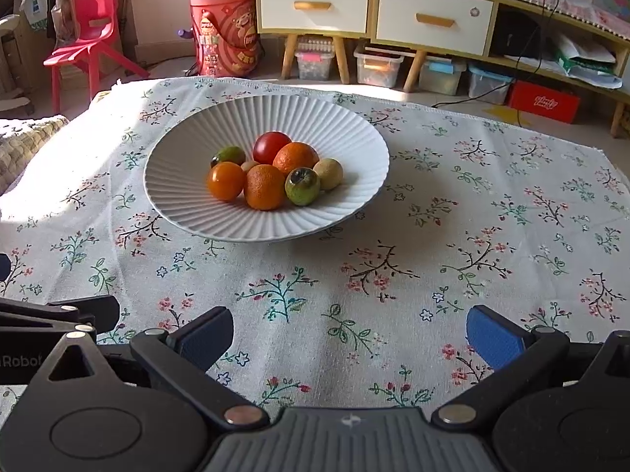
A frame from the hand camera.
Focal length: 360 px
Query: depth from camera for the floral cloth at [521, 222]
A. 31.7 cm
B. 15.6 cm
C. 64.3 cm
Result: A
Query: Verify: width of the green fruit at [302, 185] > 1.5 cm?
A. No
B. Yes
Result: B
